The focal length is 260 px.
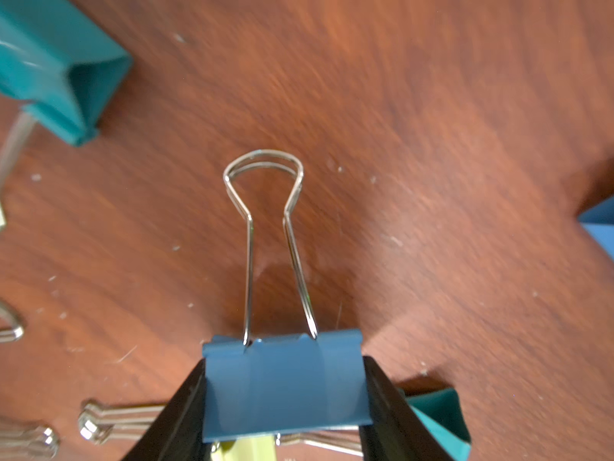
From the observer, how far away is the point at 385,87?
0.227ft

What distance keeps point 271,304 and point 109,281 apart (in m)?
0.062

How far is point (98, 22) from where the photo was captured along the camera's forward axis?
61mm

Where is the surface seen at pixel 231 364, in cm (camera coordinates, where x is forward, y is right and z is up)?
(7.9, -2.4, -3.8)

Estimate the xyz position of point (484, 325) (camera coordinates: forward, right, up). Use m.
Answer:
(0.101, 0.065, -0.033)

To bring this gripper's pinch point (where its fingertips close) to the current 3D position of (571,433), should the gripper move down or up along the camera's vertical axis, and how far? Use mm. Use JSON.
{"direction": "down", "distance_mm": 35}

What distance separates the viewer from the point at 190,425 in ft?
0.214

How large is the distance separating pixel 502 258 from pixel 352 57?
0.250 ft

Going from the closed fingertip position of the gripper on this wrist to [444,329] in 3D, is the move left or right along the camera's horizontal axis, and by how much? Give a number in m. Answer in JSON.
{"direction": "right", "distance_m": 0.058}

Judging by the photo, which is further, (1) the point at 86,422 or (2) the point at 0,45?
(1) the point at 86,422

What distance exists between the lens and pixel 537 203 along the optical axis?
83 mm

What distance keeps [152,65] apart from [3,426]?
19.7 centimetres

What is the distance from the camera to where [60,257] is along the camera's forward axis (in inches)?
3.46

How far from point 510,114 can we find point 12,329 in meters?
0.196

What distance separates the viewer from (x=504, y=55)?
0.067 m

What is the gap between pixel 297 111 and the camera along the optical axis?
0.071 metres

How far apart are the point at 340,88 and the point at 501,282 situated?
8.1 cm

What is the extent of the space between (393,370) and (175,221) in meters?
0.101

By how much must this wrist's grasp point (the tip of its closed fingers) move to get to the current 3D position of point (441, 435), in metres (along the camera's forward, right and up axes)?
(0.005, 0.056, -0.021)

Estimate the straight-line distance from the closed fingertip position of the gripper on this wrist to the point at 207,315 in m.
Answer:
0.038

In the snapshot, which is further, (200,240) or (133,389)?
(133,389)

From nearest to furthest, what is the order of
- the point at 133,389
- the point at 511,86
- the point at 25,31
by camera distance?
the point at 25,31 < the point at 511,86 < the point at 133,389

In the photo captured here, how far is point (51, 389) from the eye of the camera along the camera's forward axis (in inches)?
4.60

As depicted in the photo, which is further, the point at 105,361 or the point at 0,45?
the point at 105,361

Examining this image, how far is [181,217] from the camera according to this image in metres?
0.083

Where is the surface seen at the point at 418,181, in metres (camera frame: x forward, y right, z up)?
(0.079, 0.033, 0.014)

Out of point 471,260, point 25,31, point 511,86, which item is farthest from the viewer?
point 471,260
